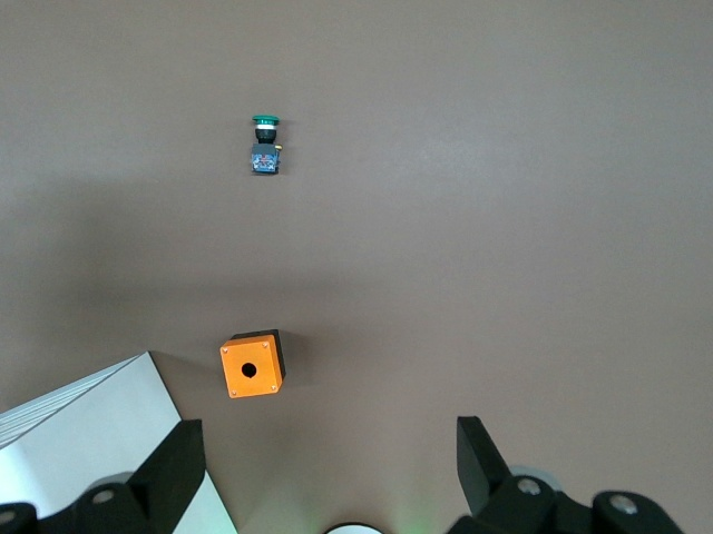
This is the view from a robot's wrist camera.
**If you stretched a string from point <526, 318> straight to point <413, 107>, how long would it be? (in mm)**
360 millimeters

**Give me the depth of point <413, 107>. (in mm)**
619 millimeters

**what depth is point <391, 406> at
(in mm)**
689 millimeters

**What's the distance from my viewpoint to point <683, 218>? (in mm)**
632 millimeters

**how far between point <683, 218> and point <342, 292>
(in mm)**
518 millimeters

